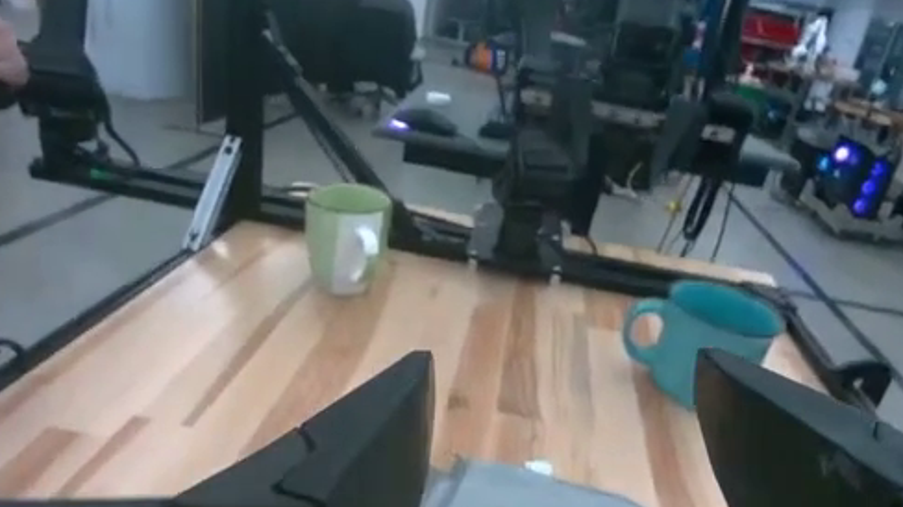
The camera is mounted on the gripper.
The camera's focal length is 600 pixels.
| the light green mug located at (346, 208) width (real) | 3.3 inches |
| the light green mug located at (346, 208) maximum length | 4.7 inches |
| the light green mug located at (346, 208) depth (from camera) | 25.7 inches |
